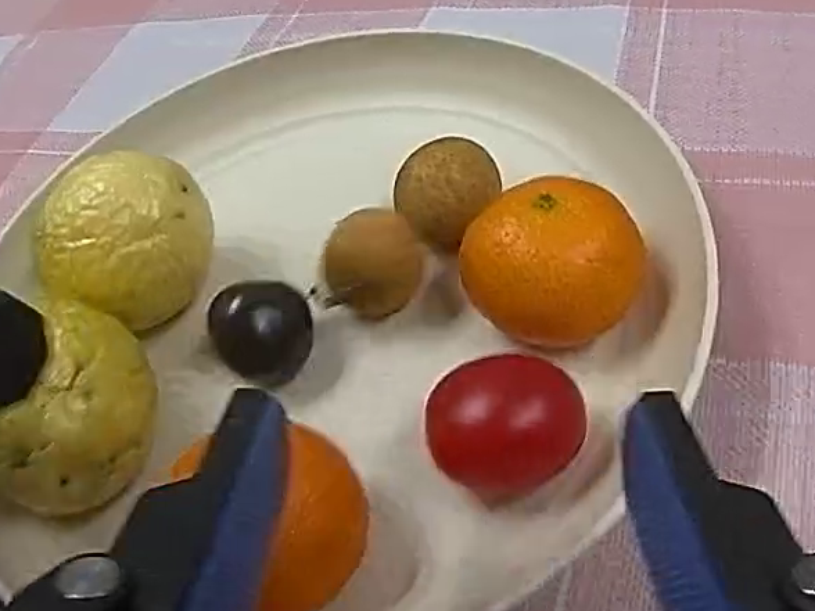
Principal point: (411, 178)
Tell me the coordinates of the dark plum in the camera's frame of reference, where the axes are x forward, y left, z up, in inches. 7.5, 1.7, -1.1
